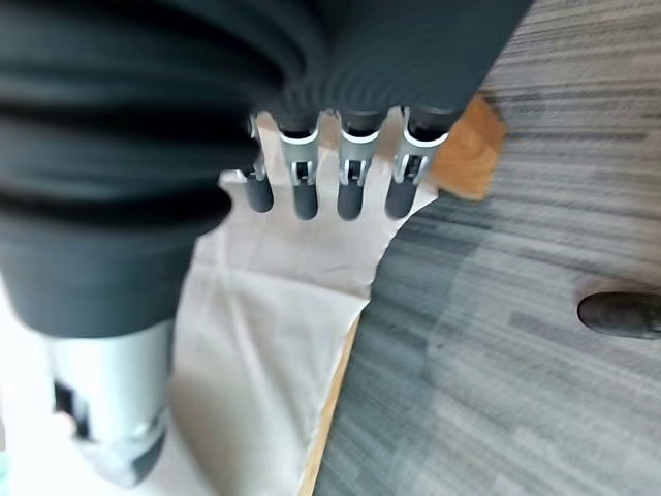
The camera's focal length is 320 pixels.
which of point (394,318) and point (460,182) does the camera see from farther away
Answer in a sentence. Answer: Point (394,318) is further.
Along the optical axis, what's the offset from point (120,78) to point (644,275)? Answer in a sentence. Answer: Point (644,275) is 414 mm farther back.
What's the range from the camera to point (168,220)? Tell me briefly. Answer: Somewhere near 60 mm.
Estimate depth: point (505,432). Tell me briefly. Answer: Somewhere near 556 mm.
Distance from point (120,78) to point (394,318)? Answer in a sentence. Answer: It comes to 693 mm.
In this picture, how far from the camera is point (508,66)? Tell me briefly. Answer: Approximately 577 mm.
